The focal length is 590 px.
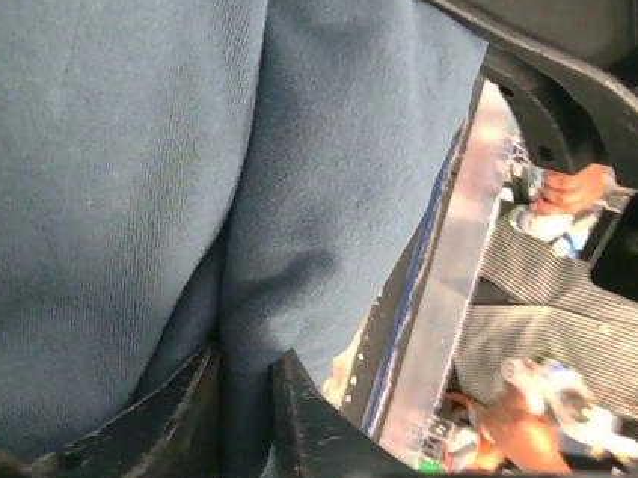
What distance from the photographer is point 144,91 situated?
101 millimetres

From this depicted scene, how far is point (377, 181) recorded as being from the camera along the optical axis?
12.8 centimetres

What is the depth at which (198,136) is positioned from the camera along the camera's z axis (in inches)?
4.31

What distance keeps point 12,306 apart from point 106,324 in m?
0.020

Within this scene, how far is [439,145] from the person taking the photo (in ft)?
0.499

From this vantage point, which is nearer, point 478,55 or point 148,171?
point 148,171

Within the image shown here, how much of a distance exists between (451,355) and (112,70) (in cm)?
76.7

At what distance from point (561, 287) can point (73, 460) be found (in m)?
0.988

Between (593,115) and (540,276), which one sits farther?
(540,276)

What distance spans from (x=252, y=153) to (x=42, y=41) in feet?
0.149

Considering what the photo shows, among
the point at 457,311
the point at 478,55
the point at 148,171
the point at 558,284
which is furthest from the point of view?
the point at 558,284

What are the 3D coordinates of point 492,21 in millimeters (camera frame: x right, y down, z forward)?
(41, -52, 149)

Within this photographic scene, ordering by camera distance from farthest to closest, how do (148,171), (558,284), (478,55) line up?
(558,284)
(478,55)
(148,171)

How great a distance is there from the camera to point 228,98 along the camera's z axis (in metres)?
0.111

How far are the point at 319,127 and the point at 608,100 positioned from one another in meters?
0.099

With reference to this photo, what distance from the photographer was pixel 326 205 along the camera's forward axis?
123 mm

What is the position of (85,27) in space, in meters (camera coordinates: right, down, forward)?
(-0.036, -0.032, 0.090)

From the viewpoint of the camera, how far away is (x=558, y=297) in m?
0.968

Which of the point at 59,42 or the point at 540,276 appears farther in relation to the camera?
the point at 540,276

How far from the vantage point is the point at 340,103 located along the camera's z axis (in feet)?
0.388

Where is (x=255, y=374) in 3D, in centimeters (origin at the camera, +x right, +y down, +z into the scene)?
(-1.4, 3.0, 12.7)

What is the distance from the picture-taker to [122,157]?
101 millimetres

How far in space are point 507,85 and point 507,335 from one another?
0.855 m
